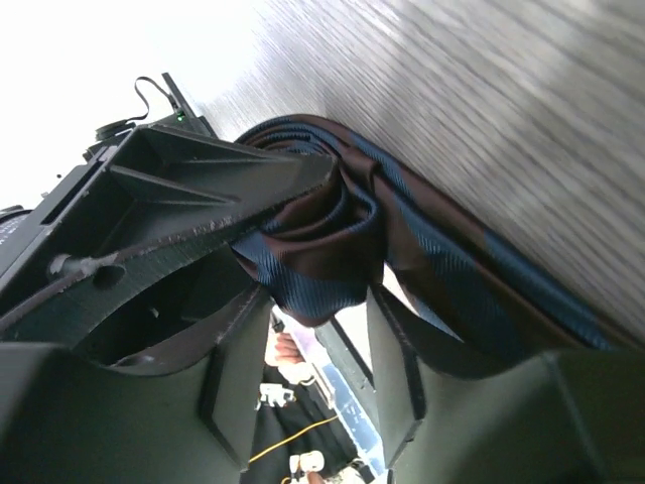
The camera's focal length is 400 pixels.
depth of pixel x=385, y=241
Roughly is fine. About 133mm
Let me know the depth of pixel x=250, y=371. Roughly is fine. About 103mm
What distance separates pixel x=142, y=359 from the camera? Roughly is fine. About 72mm
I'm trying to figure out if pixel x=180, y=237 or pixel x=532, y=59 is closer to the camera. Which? Pixel x=532, y=59
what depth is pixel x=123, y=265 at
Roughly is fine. About 120mm
